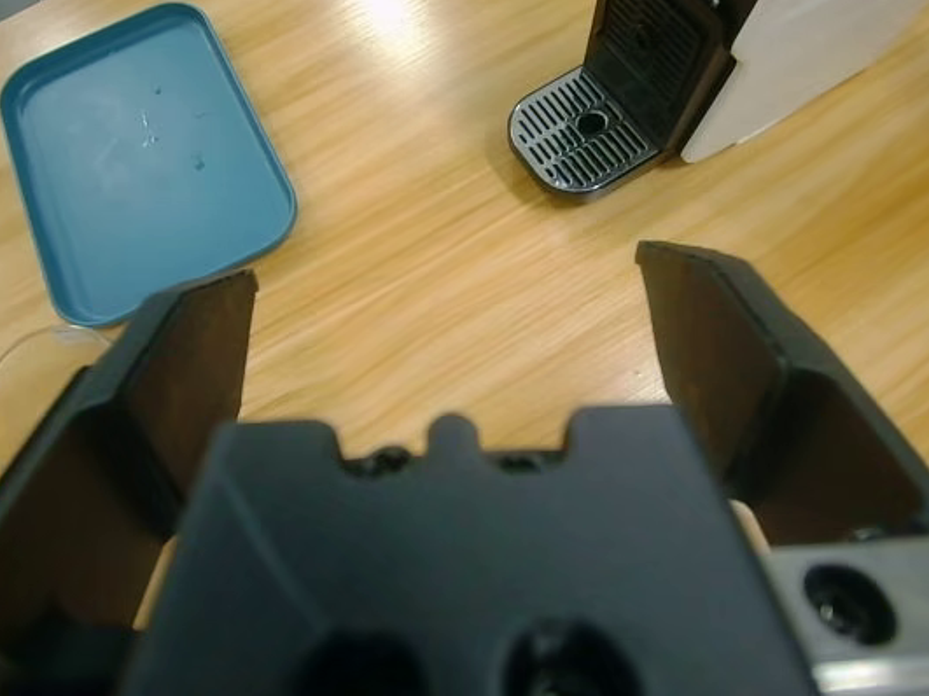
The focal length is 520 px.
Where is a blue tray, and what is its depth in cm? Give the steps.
Position in the image: (151, 175)
Edges: (27, 212), (252, 109)
Size in pixels = sqrt((252 - 27)^2 + (212 - 109)^2) = 247 px
Real size ≈ 17.0 cm
Distance from the camera = focal length * real size / size in pixels = 520 * 17.0 / 247 = 35.8 cm
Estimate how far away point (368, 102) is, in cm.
37.9
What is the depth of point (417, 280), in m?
0.34
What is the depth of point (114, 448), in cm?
7.5
